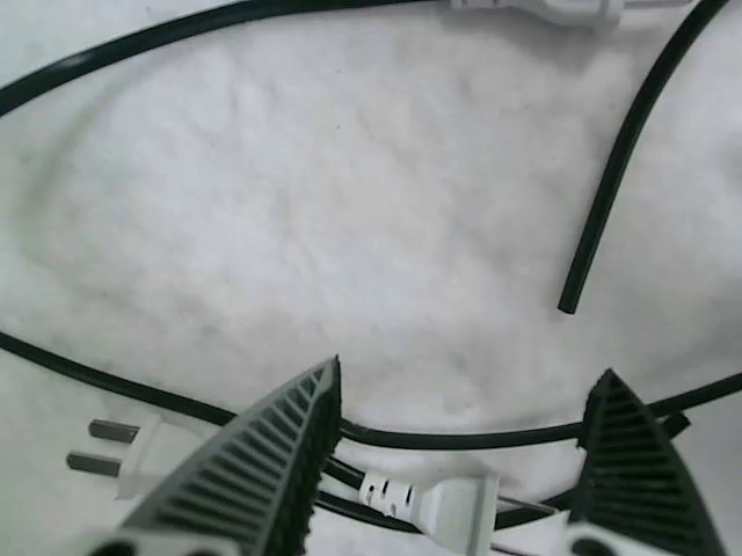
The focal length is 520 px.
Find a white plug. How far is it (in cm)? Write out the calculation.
Pixel: (455, 510)
Endpoints: (382, 512), (496, 515)
Size in pixels = √((496 - 382)² + (515 - 512)²) = 114 px
Actual size ≈ 3.1 cm
Distance = focal length × actual size / size in pixels = 520 × 3.1 / 114 = 14.1 cm
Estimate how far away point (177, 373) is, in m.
0.155
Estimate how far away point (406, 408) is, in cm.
14.9
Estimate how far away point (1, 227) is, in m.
0.154
